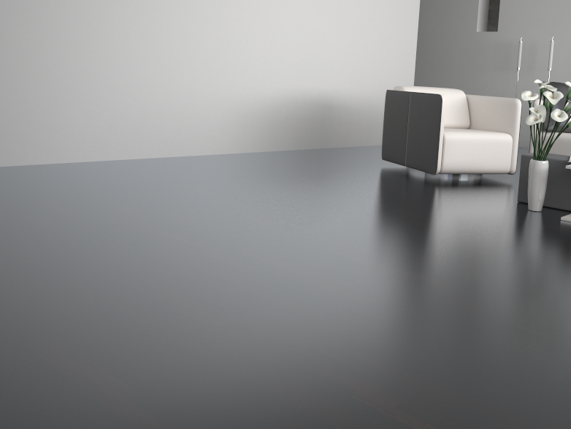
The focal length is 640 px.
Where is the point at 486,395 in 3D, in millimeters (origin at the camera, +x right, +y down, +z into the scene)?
(478, 425, 1571)

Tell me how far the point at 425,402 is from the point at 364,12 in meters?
5.80

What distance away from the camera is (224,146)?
18.7ft

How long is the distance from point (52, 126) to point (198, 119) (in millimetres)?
1266

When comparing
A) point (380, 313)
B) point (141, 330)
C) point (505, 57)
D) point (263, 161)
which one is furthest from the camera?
point (505, 57)

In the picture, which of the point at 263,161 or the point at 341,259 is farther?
the point at 263,161

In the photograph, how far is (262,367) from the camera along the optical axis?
5.46ft

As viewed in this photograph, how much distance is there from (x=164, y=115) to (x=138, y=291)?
326 centimetres

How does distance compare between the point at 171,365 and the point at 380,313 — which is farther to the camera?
the point at 380,313

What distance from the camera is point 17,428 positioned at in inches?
53.6

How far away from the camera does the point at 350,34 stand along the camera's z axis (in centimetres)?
660

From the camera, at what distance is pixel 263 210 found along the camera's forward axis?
3473 millimetres

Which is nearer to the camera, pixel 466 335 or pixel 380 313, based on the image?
pixel 466 335

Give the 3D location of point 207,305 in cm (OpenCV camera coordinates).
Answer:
(-24, 28, 207)

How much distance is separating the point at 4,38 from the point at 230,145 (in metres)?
2.12

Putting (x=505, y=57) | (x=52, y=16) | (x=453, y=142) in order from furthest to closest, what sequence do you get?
(x=505, y=57) > (x=453, y=142) > (x=52, y=16)

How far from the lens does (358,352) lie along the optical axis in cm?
178

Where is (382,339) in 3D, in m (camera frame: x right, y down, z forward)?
(0.28, 0.35, 1.87)

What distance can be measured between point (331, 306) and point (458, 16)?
744 centimetres

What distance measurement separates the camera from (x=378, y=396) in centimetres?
155

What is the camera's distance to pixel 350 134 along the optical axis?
6902 millimetres

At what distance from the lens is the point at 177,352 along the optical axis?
1.73 metres

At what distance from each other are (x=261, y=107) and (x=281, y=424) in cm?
473
